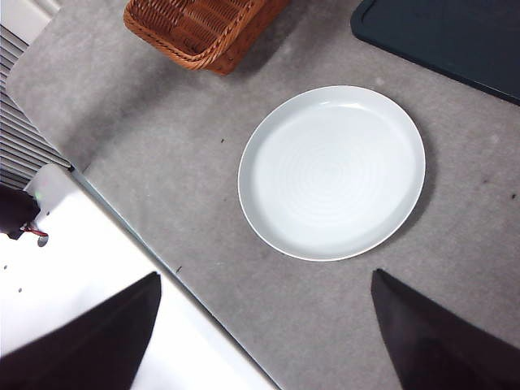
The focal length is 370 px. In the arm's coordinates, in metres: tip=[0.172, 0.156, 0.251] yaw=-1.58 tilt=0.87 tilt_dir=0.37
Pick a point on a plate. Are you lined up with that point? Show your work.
Plate: at (333, 164)
Going straight down, the gripper lands at: (371, 330)
Offset right in the image ≈ -0.019 m
Offset up in the image ≈ 0.159 m
Image right, in the arm's axes = (cos(yaw), sin(yaw)) = (cos(-1.58), sin(-1.58)) = (-0.009, -1.000)
Image up, in the arm's axes = (-sin(yaw), cos(yaw)) = (1.000, -0.009)
Move = offset right × image right + offset up × image up = -0.019 × (-0.009, -1.000) + 0.159 × (1.000, -0.009) = (0.159, 0.018) m
Target = tip + move = (0.172, 0.156) + (0.159, 0.018) = (0.331, 0.174) m
Distance to move = √(0.159² + 0.018²) = 0.160 m
Lined up (within 0.02 m)? 0.160 ≥ 0.02, so no
